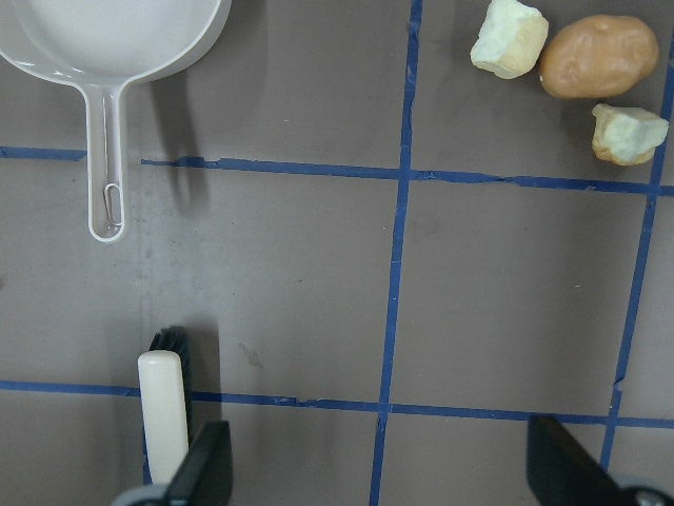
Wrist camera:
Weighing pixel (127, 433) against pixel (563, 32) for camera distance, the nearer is pixel (563, 32).
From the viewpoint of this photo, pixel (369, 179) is 46.6 centimeters away.
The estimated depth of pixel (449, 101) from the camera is 45.2 centimeters.
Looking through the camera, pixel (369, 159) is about 46.2 centimeters away.
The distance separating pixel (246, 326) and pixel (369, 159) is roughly 20.4 centimeters.
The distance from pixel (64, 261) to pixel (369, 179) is 31.0 centimeters.
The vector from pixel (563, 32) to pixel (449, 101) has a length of 10.8 centimeters.
